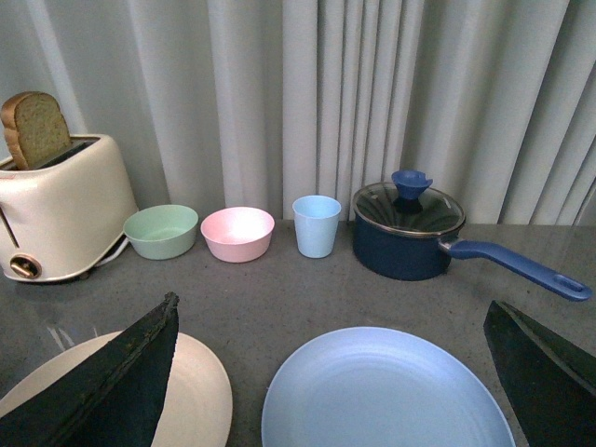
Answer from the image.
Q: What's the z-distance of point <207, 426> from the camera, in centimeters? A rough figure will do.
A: approx. 34 cm
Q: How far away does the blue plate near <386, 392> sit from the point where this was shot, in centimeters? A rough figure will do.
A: approx. 39 cm
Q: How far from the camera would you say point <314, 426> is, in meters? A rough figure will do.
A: approx. 0.35 m
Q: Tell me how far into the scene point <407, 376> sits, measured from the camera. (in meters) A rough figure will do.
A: approx. 0.40 m
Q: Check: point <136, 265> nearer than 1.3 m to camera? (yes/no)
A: yes
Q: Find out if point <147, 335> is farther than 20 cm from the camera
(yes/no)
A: no
